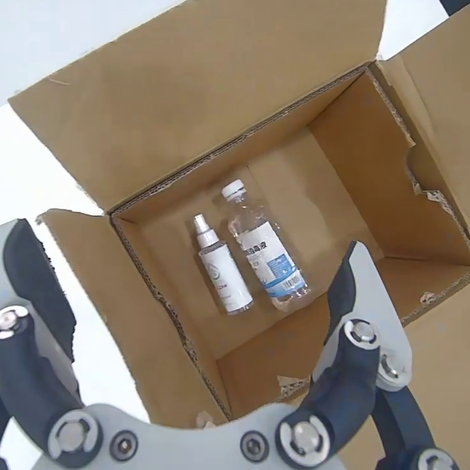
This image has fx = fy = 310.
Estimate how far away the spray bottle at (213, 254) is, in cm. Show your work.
Real size ≈ 14.2 cm
Edge pixels: (195, 215), (241, 310)
Size in pixels = √((241 − 195)² + (310 − 215)²) = 106 px
Distance from the camera = focal length × real size / size in pixels = 310 × 14.2 / 106 = 41.5 cm
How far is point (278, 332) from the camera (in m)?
0.41
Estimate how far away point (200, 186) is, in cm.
41.8
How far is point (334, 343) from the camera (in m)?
0.09
